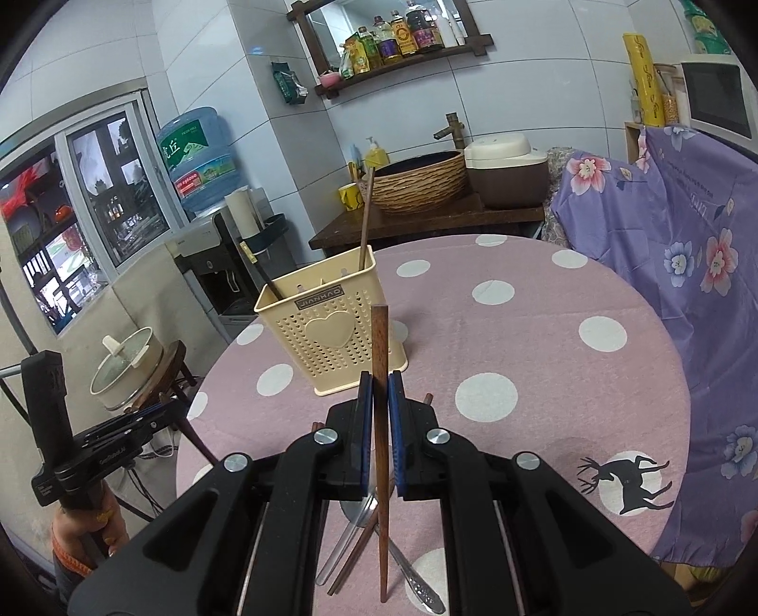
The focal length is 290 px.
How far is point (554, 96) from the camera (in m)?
0.756
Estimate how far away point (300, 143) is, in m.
0.976
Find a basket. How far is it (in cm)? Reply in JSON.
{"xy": [322, 323], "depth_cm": 31.7}
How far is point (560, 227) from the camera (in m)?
0.664
